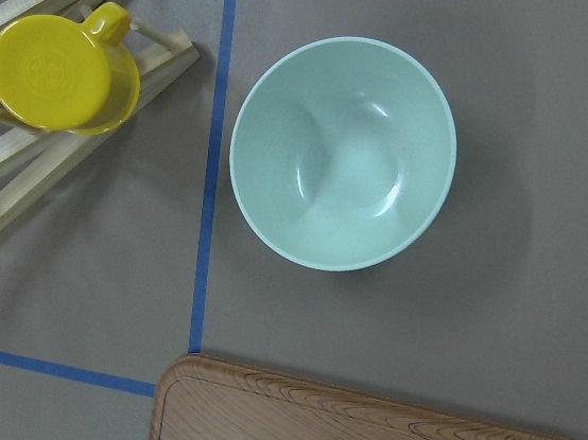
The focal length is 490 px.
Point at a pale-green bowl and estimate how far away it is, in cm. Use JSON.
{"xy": [342, 153], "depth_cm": 33.5}
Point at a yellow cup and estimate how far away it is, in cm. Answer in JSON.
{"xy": [64, 75], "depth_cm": 29.1}
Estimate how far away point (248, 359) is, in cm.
34.9
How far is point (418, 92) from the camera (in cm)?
28.5
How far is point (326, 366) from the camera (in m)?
0.333
